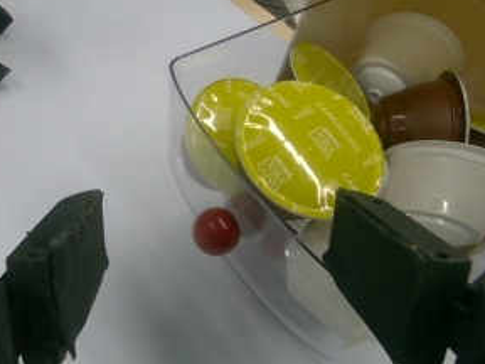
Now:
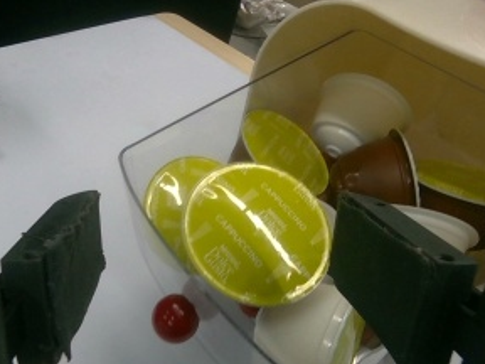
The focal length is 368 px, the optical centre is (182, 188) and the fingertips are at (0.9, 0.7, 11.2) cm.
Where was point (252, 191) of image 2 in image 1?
[307, 108]
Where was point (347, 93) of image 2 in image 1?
[400, 33]
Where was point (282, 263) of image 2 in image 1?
[334, 180]
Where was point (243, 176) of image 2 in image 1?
[298, 93]
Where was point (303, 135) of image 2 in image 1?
[348, 75]
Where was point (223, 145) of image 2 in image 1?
[265, 75]
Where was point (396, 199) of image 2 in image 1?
[444, 137]
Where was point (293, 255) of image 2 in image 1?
[346, 173]
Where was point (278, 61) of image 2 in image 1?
out of view
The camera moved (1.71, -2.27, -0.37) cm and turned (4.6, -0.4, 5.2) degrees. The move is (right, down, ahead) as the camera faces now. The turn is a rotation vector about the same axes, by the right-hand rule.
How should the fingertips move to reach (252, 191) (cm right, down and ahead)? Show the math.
In image 1: (307, 108)
Lens distortion: small
Corrected for the turn = (307, 108) rotated by (-4.6, 0.4, -5.2) degrees = (302, 127)
Disparity in y = 127 - 191 = -64 px
Pixels from centre = 127 - 188 = -61 px
Depth = (focal length * move down - pixels from centre * move ahead) / disparity = (368 * (-2.27) - (-61) * (-0.37)) / (-64) = (-835.36 - 22.57) / (-64) = -857.93 / (-64) = 13.4 cm
Right of the camera = (x - centre x) * depth / focal length = (252 - 182) * 13.4 / 368 = 2.5 cm
Down from the camera = (y - centre y) * depth / focal length = (191 - 188) * 13.4 / 368 = 0.1 cm
From the fingertips = (right, down, depth) - fingertips = (2.5, 0.1, 13.4) - (0.9, 0.7, 11.2) = (1.6, -0.6, 2.2) cm
If I closed now, would that point be between the fingertips? no
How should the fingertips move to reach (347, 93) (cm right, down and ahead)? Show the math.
In image 1: (400, 33)
Lens distortion: small
Corrected for the turn = (400, 33) rotated by (-4.6, 0.4, -5.2) degrees = (383, 48)
Disparity in y = 48 - 93 = -45 px
Pixels from centre = 48 - 188 = -140 px
Depth = (focal length * move down - pixels from centre * move ahead) / disparity = (368 * (-2.27) - (-140) * (-0.37)) / (-45) = (-835.36 - 51.8) / (-45) = -887.16 / (-45) = 19.7 cm
Right of the camera = (x - centre x) * depth / focal length = (347 - 182) * 19.7 / 368 = 8.8 cm
Down from the camera = (y - centre y) * depth / focal length = (93 - 188) * 19.7 / 368 = -5.1 cm
From the fingertips = (right, down, depth) - fingertips = (8.8, -5.1, 19.7) - (0.9, 0.7, 11.2) = (7.9, -5.8, 8.5) cm
If I closed now, would that point be between the fingertips? no
